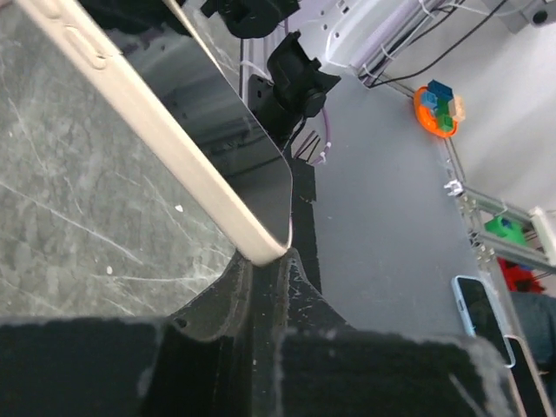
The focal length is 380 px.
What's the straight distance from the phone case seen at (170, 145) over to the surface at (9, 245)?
0.32m.
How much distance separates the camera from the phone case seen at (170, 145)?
0.10m.
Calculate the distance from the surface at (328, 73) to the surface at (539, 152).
1.44m.
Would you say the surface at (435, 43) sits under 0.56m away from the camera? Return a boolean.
False
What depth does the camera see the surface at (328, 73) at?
0.46m.
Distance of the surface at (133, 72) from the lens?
0.10m.
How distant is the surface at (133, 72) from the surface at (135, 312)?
0.31m.
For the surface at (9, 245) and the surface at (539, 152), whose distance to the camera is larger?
The surface at (539, 152).
